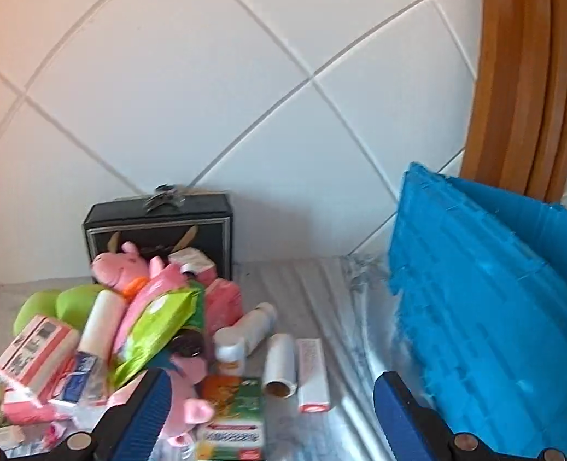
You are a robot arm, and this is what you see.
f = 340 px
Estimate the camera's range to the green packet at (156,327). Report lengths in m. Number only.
0.363

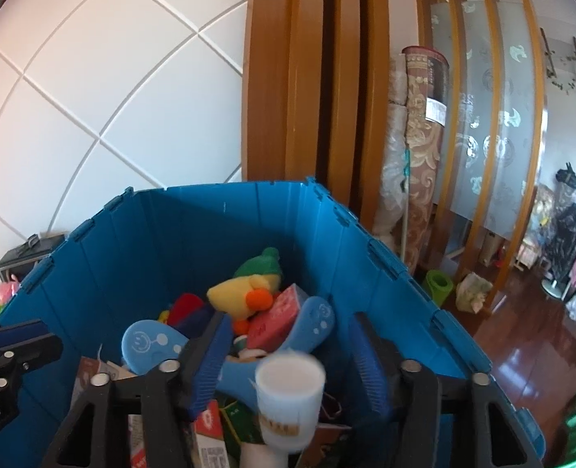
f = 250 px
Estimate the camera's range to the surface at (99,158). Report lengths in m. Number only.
0.563

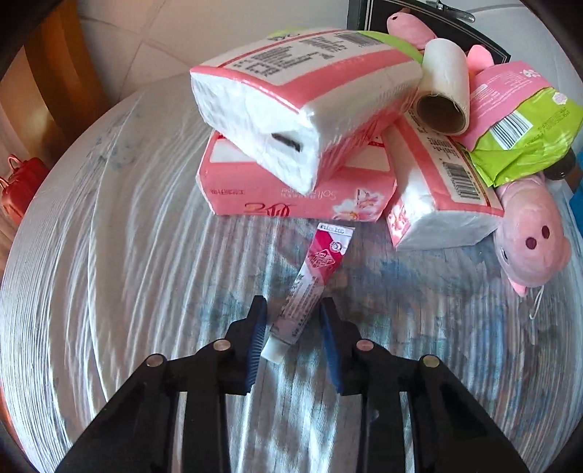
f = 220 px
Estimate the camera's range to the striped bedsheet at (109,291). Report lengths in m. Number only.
0.124

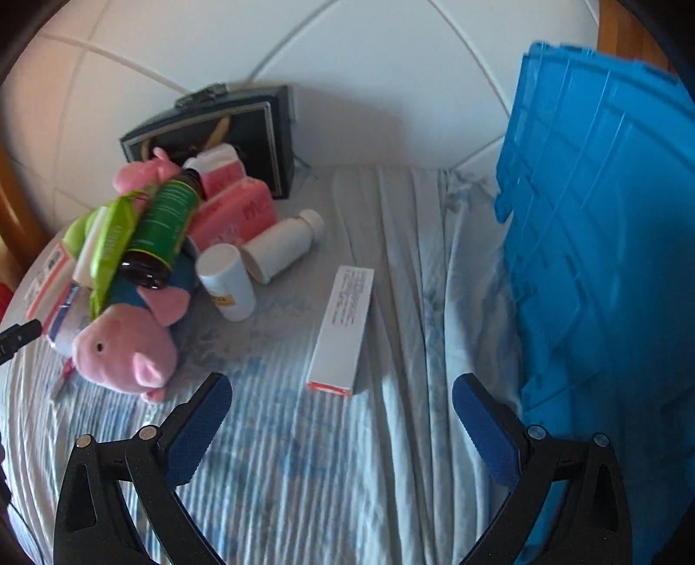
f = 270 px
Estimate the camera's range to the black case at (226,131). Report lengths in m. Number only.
0.305

